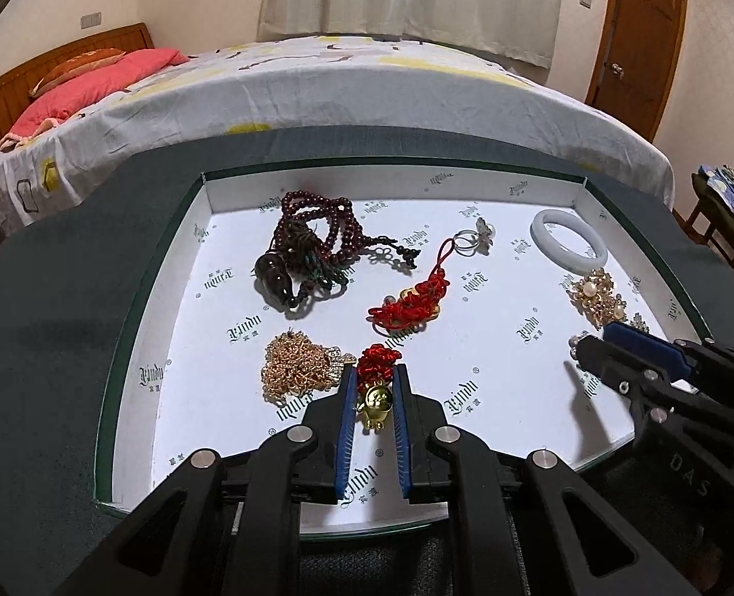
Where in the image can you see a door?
[641,45]

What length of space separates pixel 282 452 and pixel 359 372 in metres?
0.055

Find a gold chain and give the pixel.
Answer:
(294, 371)

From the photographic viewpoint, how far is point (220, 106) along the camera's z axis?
0.383m

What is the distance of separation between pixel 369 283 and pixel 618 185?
1.609 feet

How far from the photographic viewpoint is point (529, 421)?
0.398 feet

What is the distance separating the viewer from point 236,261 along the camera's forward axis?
0.586ft

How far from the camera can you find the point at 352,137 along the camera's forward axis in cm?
35.7

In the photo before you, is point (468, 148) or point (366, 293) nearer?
point (366, 293)

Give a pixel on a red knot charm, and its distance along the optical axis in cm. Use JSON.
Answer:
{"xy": [417, 299], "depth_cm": 15.0}

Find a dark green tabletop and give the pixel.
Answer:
(70,325)

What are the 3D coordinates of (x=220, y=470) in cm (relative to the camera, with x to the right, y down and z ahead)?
(-3.8, 4.4, 6.5)

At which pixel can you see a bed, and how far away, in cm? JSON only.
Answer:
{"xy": [325, 85], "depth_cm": 37.4}

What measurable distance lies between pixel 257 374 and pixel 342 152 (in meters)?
0.276

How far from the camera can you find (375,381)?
0.401ft

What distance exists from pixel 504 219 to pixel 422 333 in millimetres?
131

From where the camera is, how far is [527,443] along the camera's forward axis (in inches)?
4.51

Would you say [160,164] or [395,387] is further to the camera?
[160,164]

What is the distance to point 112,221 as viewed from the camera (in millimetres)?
209

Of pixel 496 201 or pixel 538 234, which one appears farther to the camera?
pixel 496 201

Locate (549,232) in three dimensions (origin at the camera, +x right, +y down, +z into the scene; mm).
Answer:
(146, -53, 217)

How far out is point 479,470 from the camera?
62mm

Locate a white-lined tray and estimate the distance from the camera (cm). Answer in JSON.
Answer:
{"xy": [213, 335], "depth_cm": 14.5}
